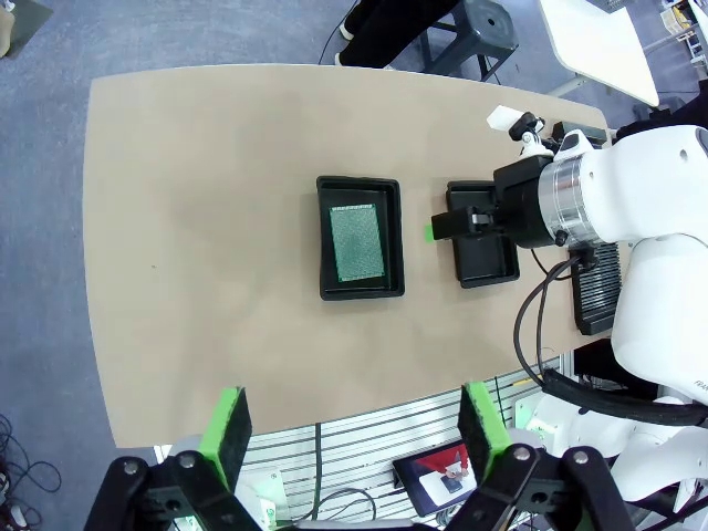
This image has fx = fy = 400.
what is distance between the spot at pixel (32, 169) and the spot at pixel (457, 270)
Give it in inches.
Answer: Approx. 60.7 in
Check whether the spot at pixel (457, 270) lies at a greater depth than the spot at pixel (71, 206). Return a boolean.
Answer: False
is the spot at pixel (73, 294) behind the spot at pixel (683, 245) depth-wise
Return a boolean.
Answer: True
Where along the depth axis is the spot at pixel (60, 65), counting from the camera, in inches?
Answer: Approx. 45.7 in
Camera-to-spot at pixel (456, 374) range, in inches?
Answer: Approx. 27.4 in
